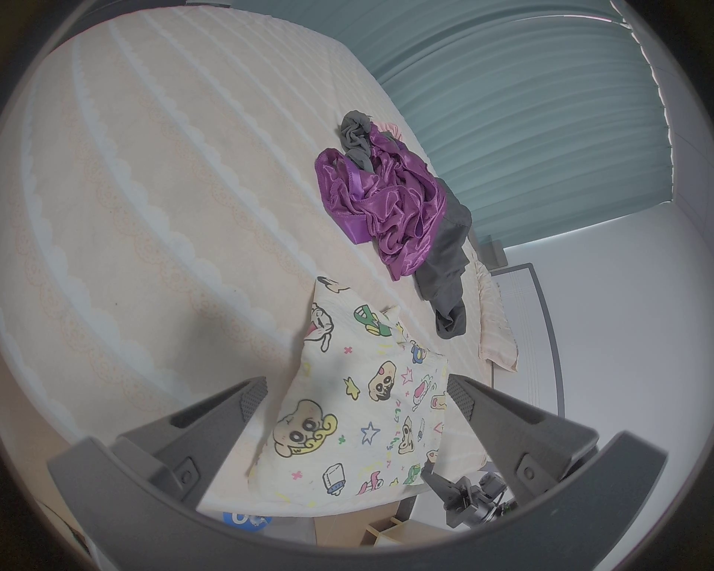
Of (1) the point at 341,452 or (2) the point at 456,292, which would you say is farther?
(2) the point at 456,292

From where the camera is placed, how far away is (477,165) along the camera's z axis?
3.763 ft

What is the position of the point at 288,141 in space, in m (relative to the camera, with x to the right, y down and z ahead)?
(-0.087, -0.186, 0.205)

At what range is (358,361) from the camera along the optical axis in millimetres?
165

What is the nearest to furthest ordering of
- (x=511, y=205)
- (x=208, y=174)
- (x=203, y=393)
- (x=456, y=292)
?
1. (x=203, y=393)
2. (x=208, y=174)
3. (x=456, y=292)
4. (x=511, y=205)

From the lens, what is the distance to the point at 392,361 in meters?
0.201

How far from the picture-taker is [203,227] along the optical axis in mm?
123

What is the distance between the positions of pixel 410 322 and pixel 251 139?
35.2 centimetres

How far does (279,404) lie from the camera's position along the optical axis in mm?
137

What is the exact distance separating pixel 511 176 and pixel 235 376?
1.831 meters

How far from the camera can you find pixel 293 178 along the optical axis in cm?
20.2

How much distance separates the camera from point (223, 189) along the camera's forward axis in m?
0.138

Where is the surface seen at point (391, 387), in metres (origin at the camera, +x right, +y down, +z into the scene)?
(0.038, 0.112, 0.195)

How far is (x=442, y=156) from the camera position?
1.195 meters

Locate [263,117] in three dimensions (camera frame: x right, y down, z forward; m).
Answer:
(-0.118, -0.212, 0.179)

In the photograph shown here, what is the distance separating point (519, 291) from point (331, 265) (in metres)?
1.598

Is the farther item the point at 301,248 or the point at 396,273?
the point at 396,273

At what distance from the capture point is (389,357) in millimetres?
196

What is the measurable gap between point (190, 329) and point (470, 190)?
1775mm

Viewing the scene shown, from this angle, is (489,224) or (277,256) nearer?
(277,256)

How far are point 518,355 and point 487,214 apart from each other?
115.6 cm

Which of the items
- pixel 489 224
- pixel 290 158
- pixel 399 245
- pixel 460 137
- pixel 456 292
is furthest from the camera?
pixel 489 224

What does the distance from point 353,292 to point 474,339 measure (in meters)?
0.795
